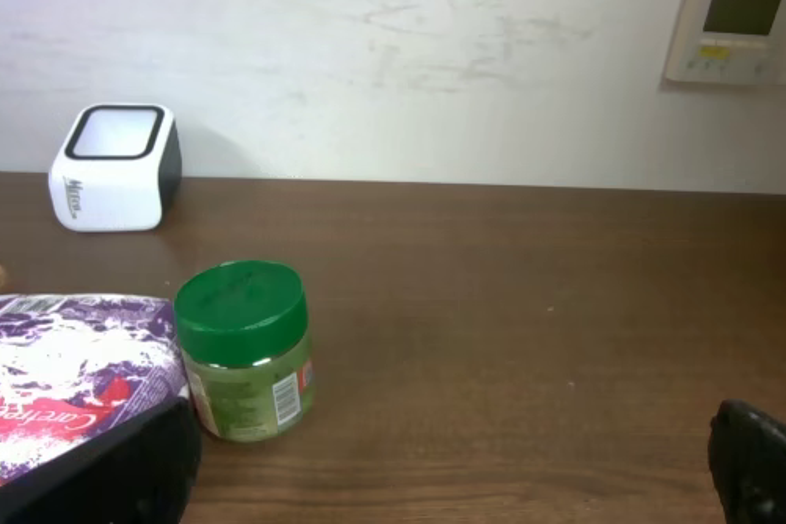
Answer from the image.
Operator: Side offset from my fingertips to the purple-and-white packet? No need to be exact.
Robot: 191 mm to the left
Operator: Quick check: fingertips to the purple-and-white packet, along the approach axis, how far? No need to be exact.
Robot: About 129 mm
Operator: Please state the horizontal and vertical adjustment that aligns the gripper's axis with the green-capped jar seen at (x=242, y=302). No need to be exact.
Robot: 109 mm to the left; 69 mm down
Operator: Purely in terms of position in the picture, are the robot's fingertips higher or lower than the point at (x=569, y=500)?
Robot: Higher
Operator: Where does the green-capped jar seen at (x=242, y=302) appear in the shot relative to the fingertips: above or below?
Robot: Above
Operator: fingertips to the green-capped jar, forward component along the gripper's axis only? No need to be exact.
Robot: About 155 mm
